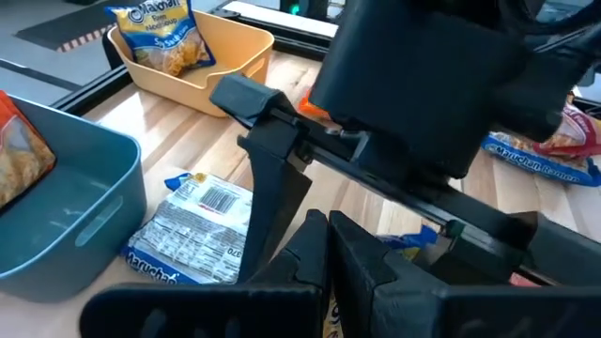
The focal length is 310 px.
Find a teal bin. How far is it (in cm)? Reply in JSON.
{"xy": [92, 223], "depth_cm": 22.5}
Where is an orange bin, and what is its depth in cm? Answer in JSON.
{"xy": [240, 43], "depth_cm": 47.6}
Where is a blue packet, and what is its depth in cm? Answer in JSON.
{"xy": [163, 38], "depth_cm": 43.2}
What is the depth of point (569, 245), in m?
0.107
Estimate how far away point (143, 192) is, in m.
0.282
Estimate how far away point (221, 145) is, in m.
0.392
